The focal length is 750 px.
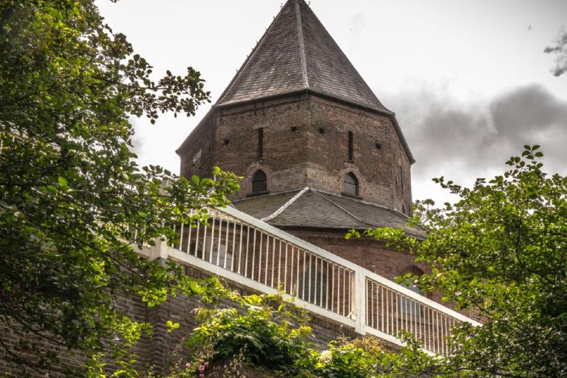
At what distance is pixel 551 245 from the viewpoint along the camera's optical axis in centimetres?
929

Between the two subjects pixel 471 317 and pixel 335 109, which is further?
pixel 335 109

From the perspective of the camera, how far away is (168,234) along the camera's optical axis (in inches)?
246

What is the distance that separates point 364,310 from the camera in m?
13.1

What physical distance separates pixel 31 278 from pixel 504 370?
529cm

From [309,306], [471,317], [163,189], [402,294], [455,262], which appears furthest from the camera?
[471,317]

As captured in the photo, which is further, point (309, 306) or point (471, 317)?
point (471, 317)

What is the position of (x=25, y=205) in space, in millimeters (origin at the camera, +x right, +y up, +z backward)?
(-1848, -117, -5290)

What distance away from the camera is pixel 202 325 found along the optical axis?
9193 millimetres

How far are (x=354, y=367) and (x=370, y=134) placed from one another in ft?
65.7

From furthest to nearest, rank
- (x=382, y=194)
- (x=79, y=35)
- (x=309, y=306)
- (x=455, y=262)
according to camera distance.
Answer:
1. (x=382, y=194)
2. (x=309, y=306)
3. (x=455, y=262)
4. (x=79, y=35)

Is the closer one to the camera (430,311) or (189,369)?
(189,369)

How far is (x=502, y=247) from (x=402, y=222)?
18.2 metres

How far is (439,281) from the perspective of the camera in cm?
1031

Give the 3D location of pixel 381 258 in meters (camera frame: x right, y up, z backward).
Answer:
(3.16, -2.26, -24.42)

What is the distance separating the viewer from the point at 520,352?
25.2 feet

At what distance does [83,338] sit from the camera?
5725mm

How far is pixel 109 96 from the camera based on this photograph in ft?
21.6

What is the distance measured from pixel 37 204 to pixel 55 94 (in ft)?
3.42

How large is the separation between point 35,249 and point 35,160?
88 cm

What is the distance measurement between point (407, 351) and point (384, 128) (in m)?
21.0

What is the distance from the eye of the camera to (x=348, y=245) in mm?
24251

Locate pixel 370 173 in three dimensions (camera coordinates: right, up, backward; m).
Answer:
(3.35, 0.60, -28.92)
